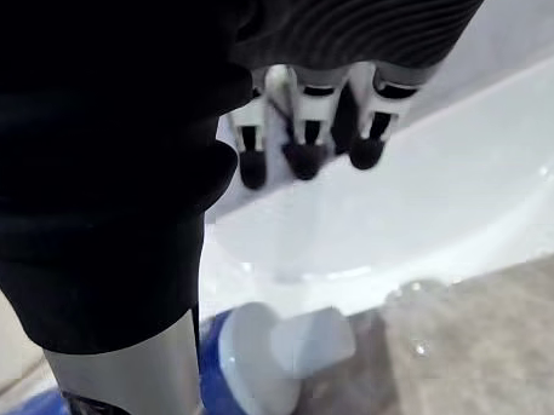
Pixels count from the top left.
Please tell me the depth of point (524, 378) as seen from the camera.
10 centimeters
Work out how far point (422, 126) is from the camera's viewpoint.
39 centimeters
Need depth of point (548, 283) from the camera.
12 centimeters
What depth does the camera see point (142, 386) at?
7 centimeters
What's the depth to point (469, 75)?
45 centimeters
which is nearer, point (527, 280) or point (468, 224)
Point (527, 280)
